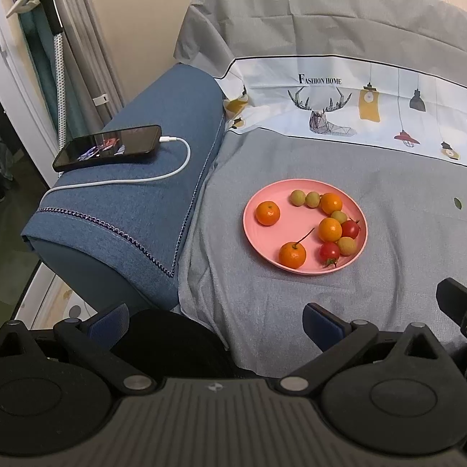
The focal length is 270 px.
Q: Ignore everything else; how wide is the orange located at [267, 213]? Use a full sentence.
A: The span of the orange located at [267, 213] from edge to edge is 3.9cm.
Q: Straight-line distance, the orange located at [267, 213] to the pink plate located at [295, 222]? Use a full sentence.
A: distance from the orange located at [267, 213] to the pink plate located at [295, 222] is roughly 5.4cm
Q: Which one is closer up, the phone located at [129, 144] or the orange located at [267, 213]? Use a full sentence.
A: Comparing how far the phone located at [129, 144] and the orange located at [267, 213] are from the camera, the nearer is the phone.
